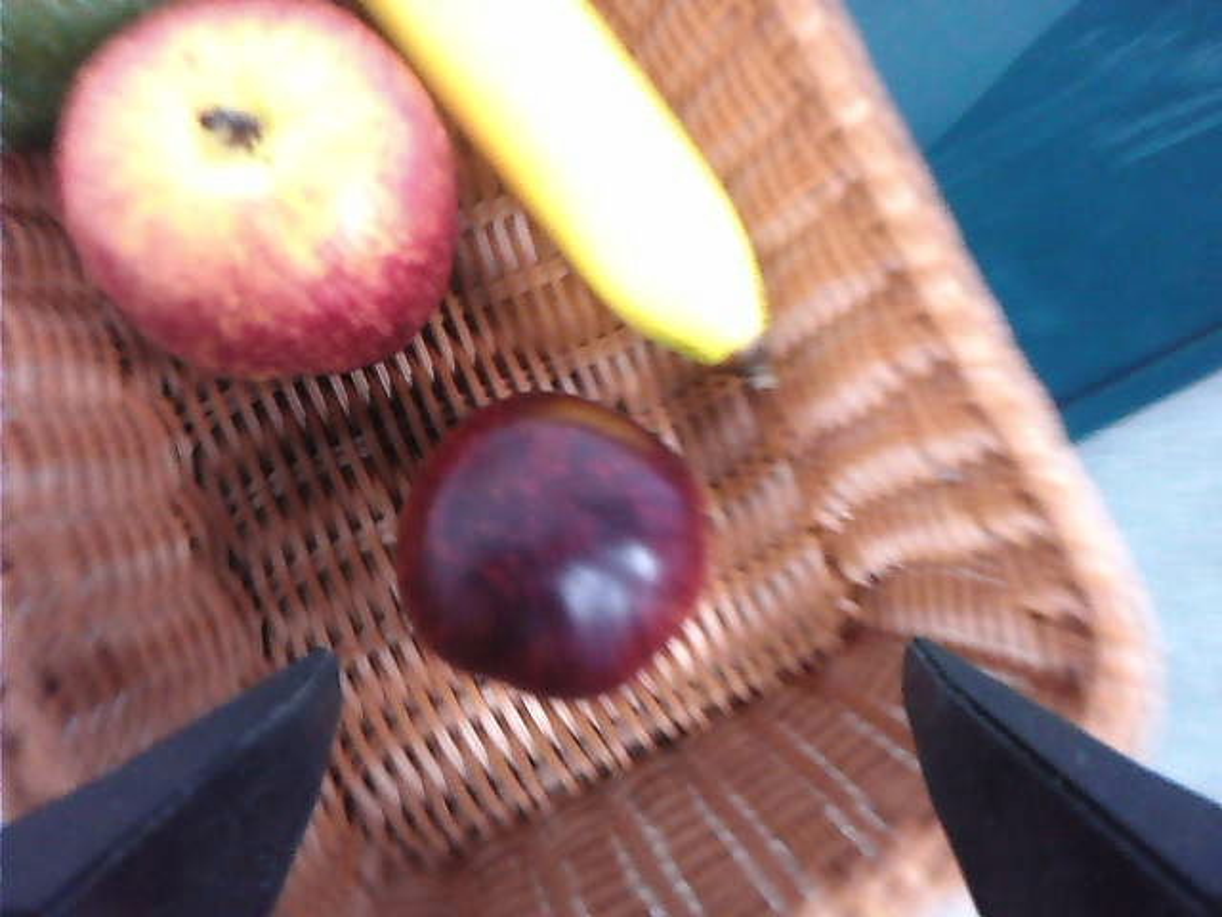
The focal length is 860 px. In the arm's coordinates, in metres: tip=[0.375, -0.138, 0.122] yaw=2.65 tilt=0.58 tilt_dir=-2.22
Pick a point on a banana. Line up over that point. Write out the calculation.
Banana: at (537, 81)
Where the gripper would land: (611, 663)
Gap right in the image ~ -0.015 m
Gap up in the image ~ 0.119 m
Image right, in the arm's axes = (cos(yaw), sin(yaw)) = (cos(2.65), sin(2.65)) = (-0.882, 0.472)
Image up, in the arm's axes = (-sin(yaw), cos(yaw)) = (-0.472, -0.882)
Move = gap right * image right + gap up * image up = -0.015 * (-0.882, 0.472) + 0.119 * (-0.472, -0.882) = (-0.043, -0.112) m
New position = tip + move = (0.375, -0.138) + (-0.043, -0.112) = (0.332, -0.250) m
Distance to move = sqrt((-0.043)**2 + (-0.112)**2) = 0.120 m
Lined up before the move (within 0.02 m)? 0.120 >= 0.02, so no
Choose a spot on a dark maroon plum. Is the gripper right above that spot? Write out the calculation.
Dark maroon plum: at (554, 524)
Where the gripper would land: (611, 663)
Gap right in the image ~ -0.011 m
Gap up in the image ~ 0.025 m
Image right, in the arm's axes = (cos(yaw), sin(yaw)) = (cos(2.65), sin(2.65)) = (-0.882, 0.472)
Image up, in the arm's axes = (-sin(yaw), cos(yaw)) = (-0.472, -0.882)
Move = gap right * image right + gap up * image up = -0.011 * (-0.882, 0.472) + 0.025 * (-0.472, -0.882) = (-0.002, -0.027) m
New position = tip + move = (0.375, -0.138) + (-0.002, -0.027) = (0.373, -0.165) m
Distance to move = sqrt((-0.002)**2 + (-0.027)**2) = 0.027 m
Lined up (within 0.02 m)? 0.027 >= 0.02, so no
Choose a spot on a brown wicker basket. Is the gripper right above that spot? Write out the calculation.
Brown wicker basket: at (201, 524)
Where the gripper would land: (611, 663)
Gap right in the image ~ -0.089 m
Gap up in the image ~ 0.032 m
Image right, in the arm's axes = (cos(yaw), sin(yaw)) = (cos(2.65), sin(2.65)) = (-0.882, 0.472)
Image up, in the arm's axes = (-sin(yaw), cos(yaw)) = (-0.472, -0.882)
Move = gap right * image right + gap up * image up = -0.089 * (-0.882, 0.472) + 0.032 * (-0.472, -0.882) = (0.063, -0.070) m
New position = tip + move = (0.375, -0.138) + (0.063, -0.070) = (0.438, -0.208) m
Distance to move = sqrt(0.063**2 + (-0.070)**2) = 0.094 m
Lined up (within 0.02 m)? 0.094 >= 0.02, so no
